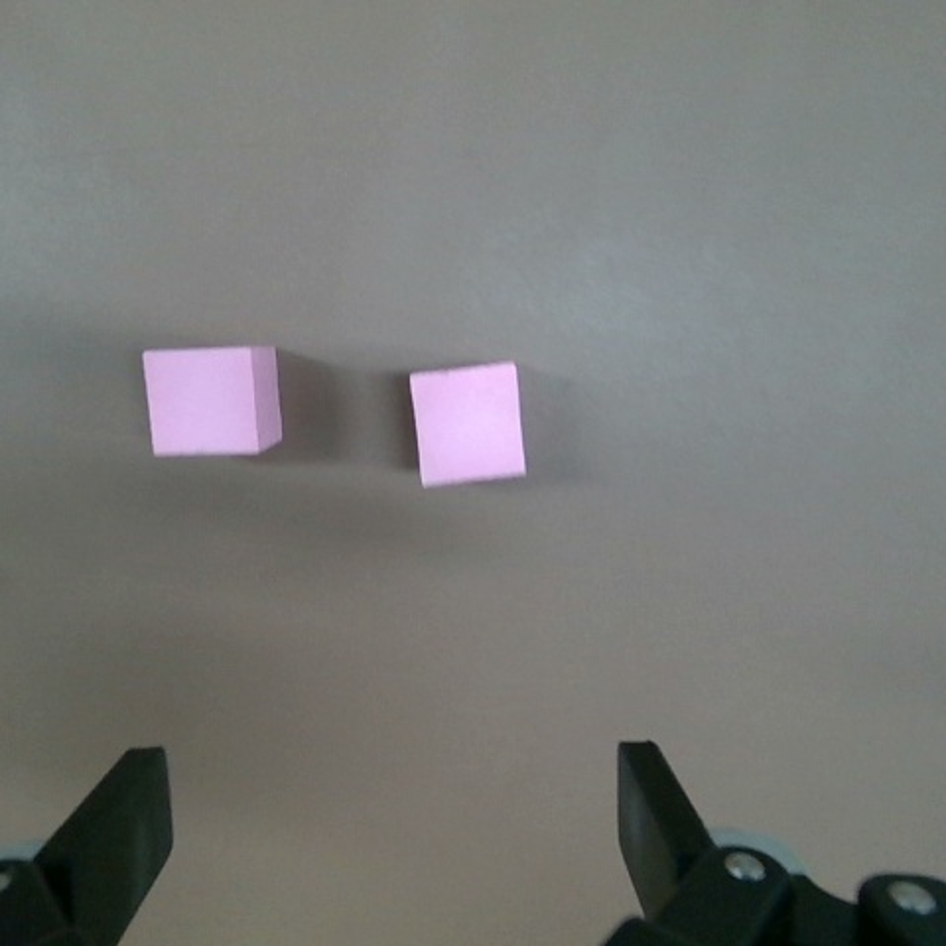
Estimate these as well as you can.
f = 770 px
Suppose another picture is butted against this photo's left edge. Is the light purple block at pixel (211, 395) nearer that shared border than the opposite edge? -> yes
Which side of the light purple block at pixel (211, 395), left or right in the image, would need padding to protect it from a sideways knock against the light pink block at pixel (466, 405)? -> right
